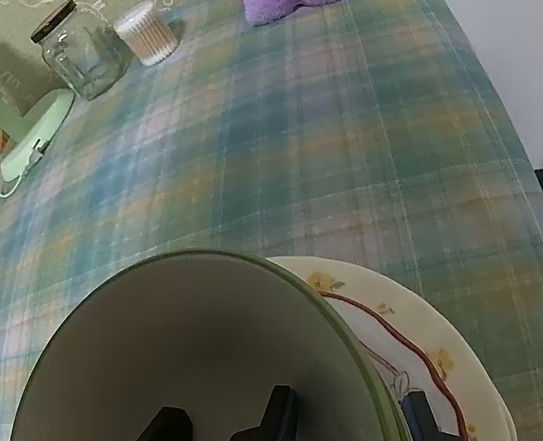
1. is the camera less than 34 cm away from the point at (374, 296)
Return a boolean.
true
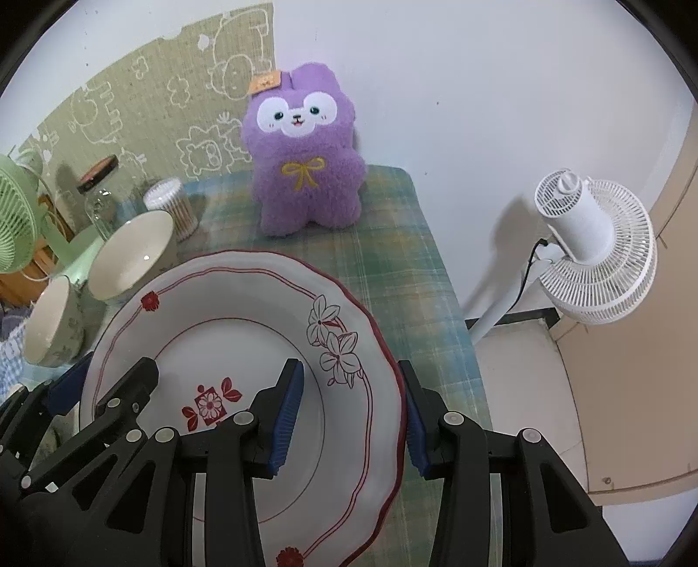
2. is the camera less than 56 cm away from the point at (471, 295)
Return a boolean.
false
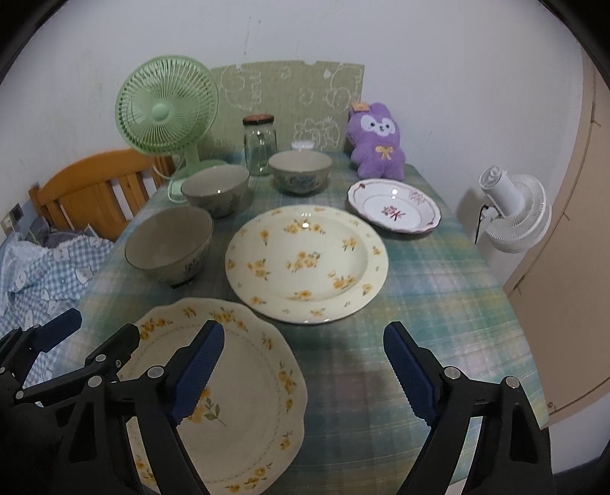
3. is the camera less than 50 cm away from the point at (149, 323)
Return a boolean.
true
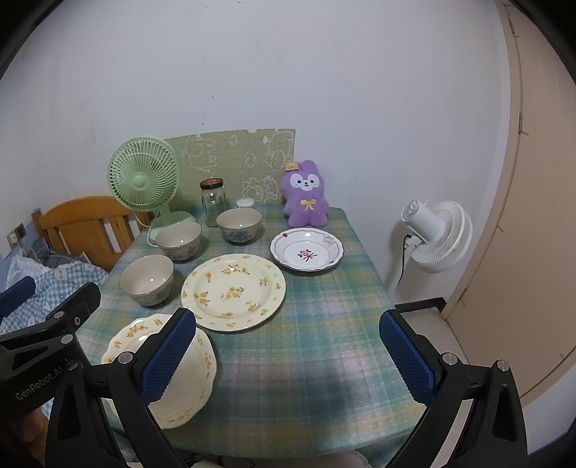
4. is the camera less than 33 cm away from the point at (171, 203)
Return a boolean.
false
